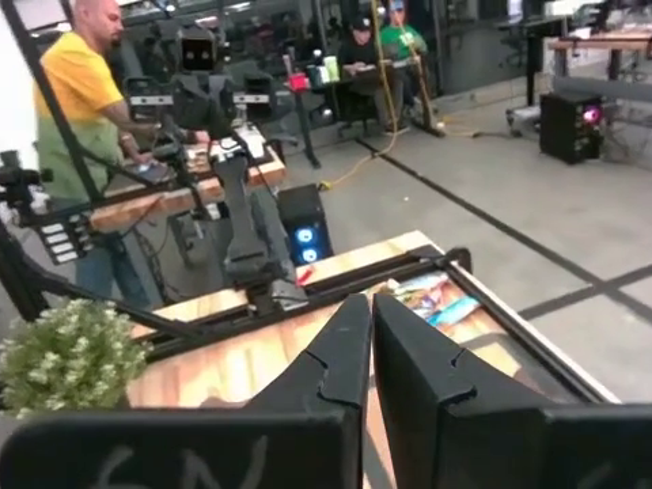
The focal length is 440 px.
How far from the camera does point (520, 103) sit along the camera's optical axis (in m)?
4.98

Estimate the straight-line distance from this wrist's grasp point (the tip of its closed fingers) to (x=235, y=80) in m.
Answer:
0.52

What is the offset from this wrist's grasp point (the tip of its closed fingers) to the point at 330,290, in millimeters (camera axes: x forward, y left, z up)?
(787, 3, -73)

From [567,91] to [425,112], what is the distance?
5.715 ft

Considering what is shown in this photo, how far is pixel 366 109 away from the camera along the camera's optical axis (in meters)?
5.00

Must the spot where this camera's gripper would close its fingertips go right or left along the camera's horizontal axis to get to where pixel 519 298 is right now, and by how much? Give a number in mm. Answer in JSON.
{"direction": "right", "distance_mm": 912}

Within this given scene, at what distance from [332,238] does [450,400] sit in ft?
9.86

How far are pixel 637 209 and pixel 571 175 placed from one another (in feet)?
2.22

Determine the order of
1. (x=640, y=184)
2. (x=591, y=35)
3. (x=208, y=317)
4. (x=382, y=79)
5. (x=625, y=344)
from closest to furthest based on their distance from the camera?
(x=208, y=317) < (x=625, y=344) < (x=640, y=184) < (x=591, y=35) < (x=382, y=79)

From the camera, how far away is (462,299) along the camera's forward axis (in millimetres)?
777

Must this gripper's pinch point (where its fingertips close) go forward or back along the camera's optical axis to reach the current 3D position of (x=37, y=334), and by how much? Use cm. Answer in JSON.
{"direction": "forward", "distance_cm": 48.8}

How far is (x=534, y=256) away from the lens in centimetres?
239.3

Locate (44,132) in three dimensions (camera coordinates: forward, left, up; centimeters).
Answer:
(178.9, 113.0, 44.9)

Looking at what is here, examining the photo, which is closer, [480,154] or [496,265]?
[496,265]

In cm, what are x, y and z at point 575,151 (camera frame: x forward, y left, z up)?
(329.0, -188.4, 70.3)

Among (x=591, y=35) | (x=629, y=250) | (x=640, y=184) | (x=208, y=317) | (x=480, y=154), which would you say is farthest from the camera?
(x=480, y=154)

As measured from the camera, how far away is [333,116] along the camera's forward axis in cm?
508.4

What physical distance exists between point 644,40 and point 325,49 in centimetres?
276.1

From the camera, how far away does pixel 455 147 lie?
4.25 meters

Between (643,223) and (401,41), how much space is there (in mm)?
2960

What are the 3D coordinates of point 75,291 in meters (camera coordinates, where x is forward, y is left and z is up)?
(0.720, 0.403, -0.075)

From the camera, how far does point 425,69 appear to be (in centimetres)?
479.5

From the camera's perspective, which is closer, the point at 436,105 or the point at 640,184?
the point at 640,184

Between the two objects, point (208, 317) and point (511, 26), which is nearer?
point (208, 317)

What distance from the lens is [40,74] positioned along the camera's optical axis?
5.500 feet

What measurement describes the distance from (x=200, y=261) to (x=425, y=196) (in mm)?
1720

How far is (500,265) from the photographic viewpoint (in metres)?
2.38
